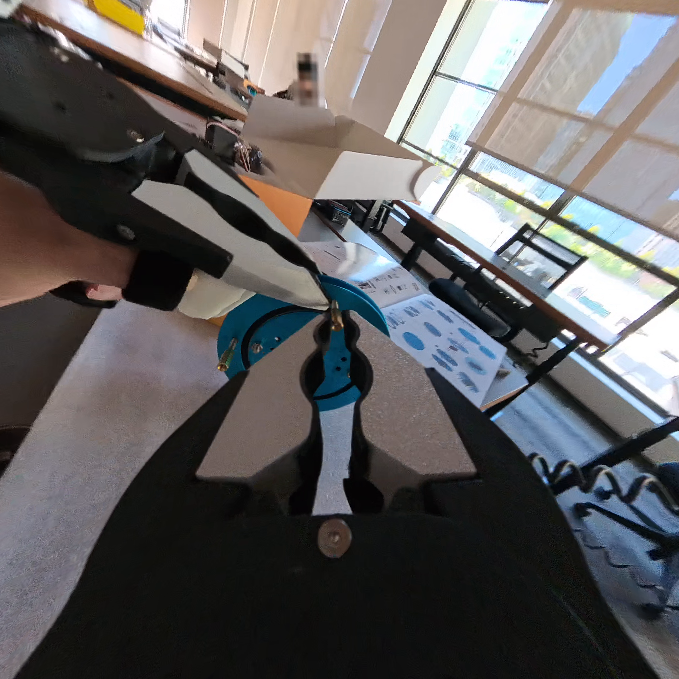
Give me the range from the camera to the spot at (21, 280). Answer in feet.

Roughly 0.4 feet.

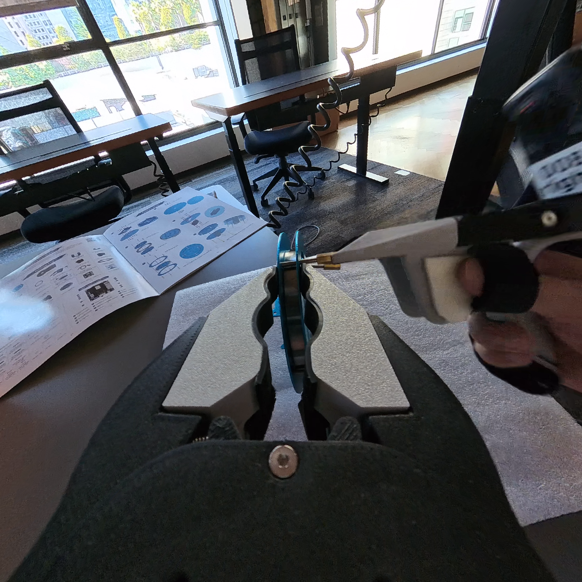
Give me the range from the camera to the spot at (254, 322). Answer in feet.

Roughly 0.3 feet.

